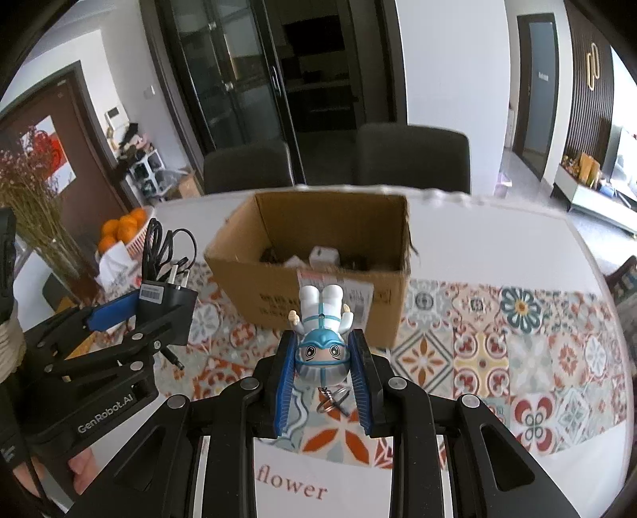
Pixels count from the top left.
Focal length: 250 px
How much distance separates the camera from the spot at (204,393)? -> 312 millimetres
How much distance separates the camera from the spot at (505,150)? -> 2353 millimetres
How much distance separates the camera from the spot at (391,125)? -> 644 millimetres
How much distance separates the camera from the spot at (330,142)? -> 2777 millimetres
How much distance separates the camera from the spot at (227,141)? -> 1550 millimetres
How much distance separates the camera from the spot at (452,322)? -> 327 millimetres
